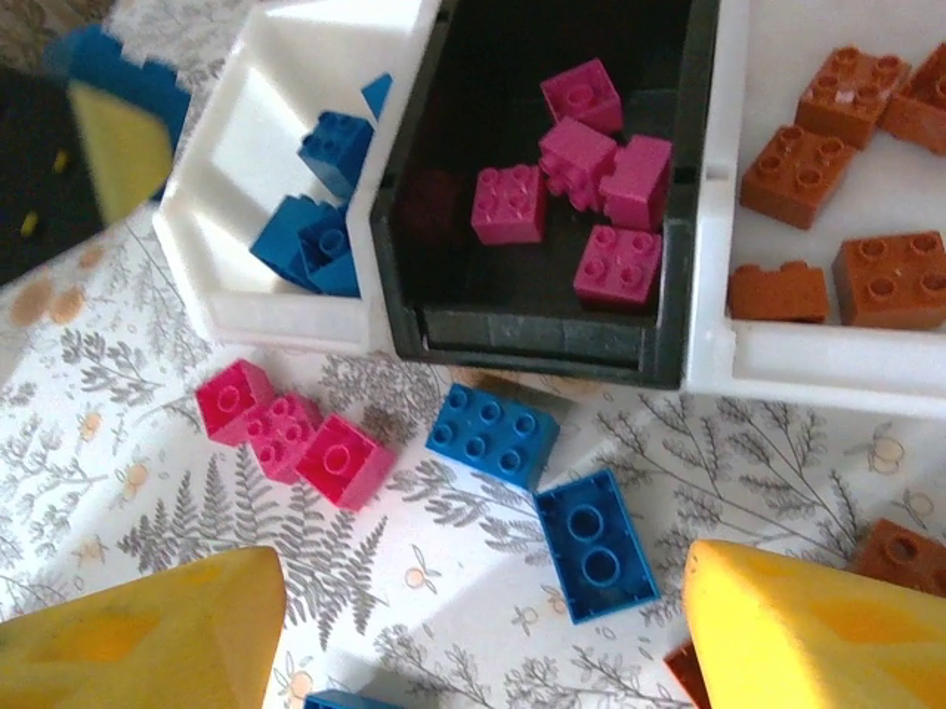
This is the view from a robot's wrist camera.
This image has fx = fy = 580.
Euclidean distance to the gripper's fingertips: which is smaller, that of the pink brick near column 510, row 195 or that of the blue brick near column 484, row 432? Name the object.
a) the pink brick
b) the blue brick
Answer: b
Euclidean distance to the gripper's fingertips: which is smaller, that of the white tray near column 825, row 365 or that of the blue lego near column 606, row 576? Name the object.
a) the blue lego
b) the white tray
Answer: a
